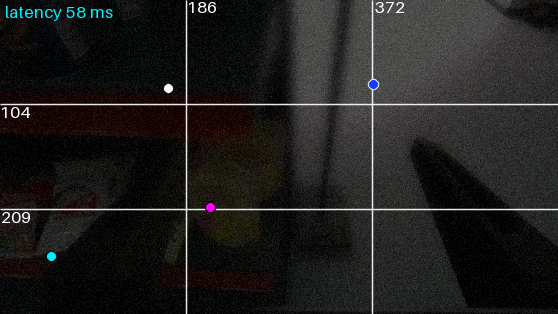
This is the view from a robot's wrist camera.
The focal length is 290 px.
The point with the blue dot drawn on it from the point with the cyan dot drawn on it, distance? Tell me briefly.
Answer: About 180.7 centimeters, straight-line.
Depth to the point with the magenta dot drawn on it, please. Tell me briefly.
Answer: I'd estimate 55.8 centimeters.
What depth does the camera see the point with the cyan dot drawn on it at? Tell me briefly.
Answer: 60.6 centimeters, roughly.
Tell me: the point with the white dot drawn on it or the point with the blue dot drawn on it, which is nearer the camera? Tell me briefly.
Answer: That would be the point with the white dot drawn on it.
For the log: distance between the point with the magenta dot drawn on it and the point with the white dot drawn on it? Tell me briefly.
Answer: Straight line: 33.5 centimeters.
